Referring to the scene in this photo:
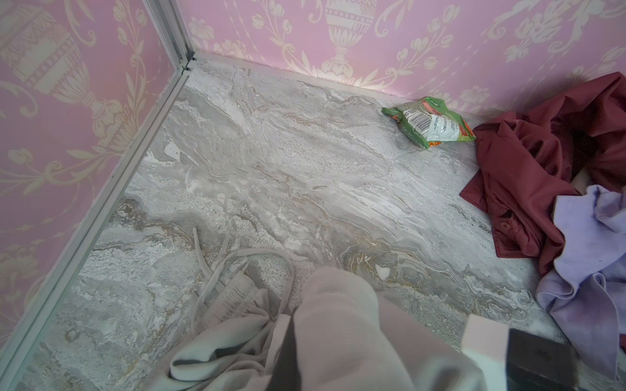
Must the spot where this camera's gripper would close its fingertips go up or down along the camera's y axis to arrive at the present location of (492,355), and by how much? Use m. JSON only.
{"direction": "down", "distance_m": 0.030}

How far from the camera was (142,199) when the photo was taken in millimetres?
309

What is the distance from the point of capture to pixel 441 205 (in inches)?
14.12

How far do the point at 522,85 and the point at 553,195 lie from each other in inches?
9.12

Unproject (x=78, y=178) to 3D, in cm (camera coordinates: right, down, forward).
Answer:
(-33.6, -1.8, 31.7)

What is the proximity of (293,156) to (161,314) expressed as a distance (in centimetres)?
26.3

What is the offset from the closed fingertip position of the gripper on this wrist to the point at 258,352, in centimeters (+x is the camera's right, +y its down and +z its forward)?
(-5.3, 10.2, 13.0)

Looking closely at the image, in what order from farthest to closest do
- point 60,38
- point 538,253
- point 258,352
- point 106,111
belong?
1. point 106,111
2. point 538,253
3. point 60,38
4. point 258,352

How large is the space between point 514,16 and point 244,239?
1.631ft

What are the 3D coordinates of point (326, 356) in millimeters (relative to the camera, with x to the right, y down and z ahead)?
(5, 46, 66)

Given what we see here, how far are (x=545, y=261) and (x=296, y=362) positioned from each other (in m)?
0.419

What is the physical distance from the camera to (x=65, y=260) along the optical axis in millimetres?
271

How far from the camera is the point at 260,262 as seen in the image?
0.965ft

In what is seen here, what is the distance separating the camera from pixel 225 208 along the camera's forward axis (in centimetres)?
31.8

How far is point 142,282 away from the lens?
0.270 m

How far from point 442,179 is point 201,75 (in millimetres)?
473

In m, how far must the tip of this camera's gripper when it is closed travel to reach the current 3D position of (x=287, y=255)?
0.212

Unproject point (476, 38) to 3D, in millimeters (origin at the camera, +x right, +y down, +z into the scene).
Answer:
(270, -233, 357)

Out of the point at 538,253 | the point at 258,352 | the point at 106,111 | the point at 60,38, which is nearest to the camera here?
the point at 258,352

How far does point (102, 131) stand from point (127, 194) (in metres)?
0.114

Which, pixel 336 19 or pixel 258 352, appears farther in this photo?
pixel 336 19

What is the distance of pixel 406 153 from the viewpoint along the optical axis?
393mm

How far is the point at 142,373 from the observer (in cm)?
23.5

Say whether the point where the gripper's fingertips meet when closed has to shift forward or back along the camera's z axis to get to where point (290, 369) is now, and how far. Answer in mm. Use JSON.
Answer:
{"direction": "back", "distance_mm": 32}

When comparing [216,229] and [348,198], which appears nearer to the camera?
[216,229]

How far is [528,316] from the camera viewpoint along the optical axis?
303mm
